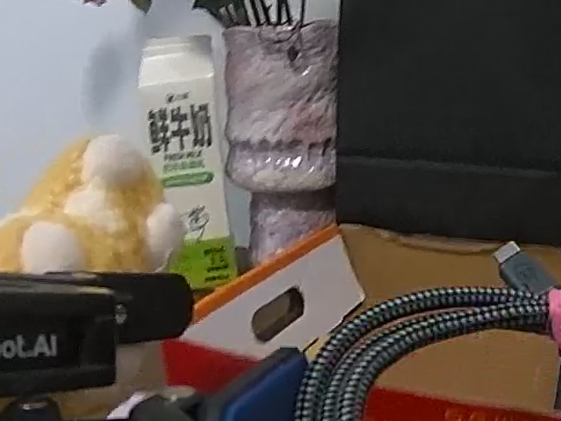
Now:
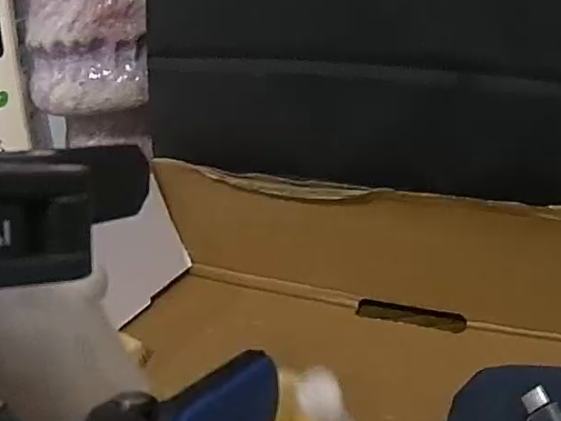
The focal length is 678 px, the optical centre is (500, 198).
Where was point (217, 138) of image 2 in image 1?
[389, 211]
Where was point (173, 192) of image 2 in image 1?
[355, 247]
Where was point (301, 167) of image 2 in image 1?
[450, 231]
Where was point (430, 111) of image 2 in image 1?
[538, 195]
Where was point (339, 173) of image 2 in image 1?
[476, 234]
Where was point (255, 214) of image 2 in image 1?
[418, 261]
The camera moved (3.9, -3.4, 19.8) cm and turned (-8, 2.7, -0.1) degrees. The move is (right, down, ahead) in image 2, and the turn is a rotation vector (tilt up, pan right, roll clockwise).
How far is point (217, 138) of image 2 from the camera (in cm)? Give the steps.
Same point in image 1: (389, 211)
Lens distortion: too large to triangulate
Depth by eye ~ 35.3 cm
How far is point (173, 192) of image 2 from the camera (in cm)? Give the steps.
Same point in image 1: (355, 247)
Lens distortion: too large to triangulate
Depth by eye ~ 35.3 cm
